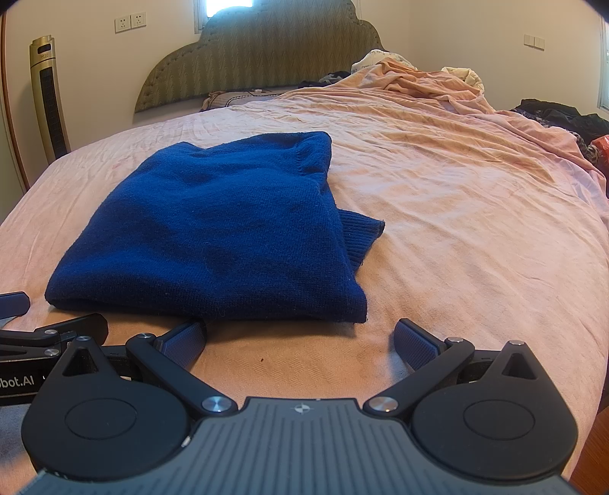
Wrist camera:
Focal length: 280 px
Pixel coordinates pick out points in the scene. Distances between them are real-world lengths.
The direct distance between the spot at [529, 201] and the spot at [497, 91] works out to 81.1 inches.
The direct distance between the spot at [373, 388] and the spot at [182, 211] works out to 6.2 inches.
The direct distance between the spot at [391, 192] and the spot at [118, 117] works out to 60.1 inches.
The z-distance from the camera to the spot at [182, 211] is 6.9 inches.
